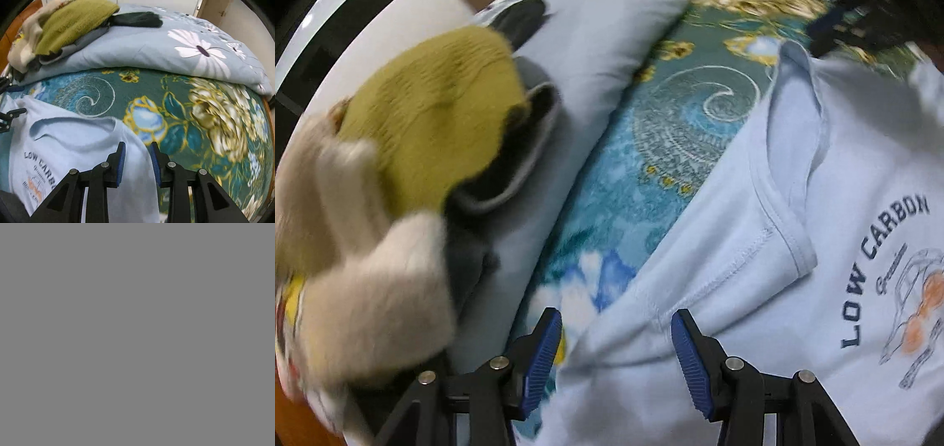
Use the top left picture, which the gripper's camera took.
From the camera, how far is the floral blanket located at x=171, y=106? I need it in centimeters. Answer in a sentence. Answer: Seen from the camera, the floral blanket located at x=171, y=106 lies at a depth of 17.8 centimetres.
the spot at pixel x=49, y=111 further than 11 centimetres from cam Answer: yes
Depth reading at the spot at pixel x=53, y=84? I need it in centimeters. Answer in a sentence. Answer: The depth of the spot at pixel x=53, y=84 is 18.9 centimetres.
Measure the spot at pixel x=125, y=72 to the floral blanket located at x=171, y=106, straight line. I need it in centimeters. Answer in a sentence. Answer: From the spot at pixel x=125, y=72 to the floral blanket located at x=171, y=106 it is 11.8 centimetres.
